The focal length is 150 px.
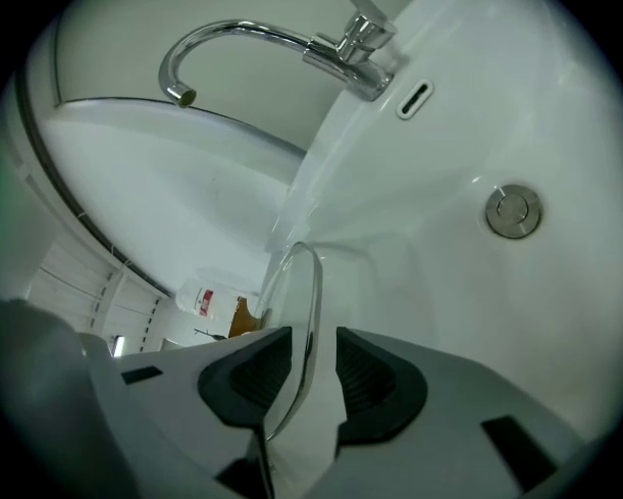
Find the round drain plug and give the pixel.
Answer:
[513,210]

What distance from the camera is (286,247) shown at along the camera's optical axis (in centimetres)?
47.8

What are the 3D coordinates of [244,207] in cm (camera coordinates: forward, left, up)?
(42.0, 19.5, 12.2)

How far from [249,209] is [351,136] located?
1.102 feet

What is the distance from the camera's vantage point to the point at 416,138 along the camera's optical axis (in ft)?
0.437

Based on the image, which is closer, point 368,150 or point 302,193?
point 368,150

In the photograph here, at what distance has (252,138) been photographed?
0.369 metres

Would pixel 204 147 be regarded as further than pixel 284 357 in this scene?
Yes

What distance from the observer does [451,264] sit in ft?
0.462

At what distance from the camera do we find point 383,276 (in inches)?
8.71

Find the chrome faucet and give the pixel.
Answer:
(359,72)

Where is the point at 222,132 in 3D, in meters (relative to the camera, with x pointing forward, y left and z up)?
(0.330, 0.243, 0.323)

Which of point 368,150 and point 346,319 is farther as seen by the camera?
point 346,319

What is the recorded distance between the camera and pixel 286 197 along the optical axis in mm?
362

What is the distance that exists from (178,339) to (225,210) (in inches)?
163.64

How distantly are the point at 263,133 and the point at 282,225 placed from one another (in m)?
0.276

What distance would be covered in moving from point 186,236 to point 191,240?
0.031 meters

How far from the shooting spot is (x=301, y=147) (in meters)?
0.393

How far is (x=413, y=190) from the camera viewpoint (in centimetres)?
17.7
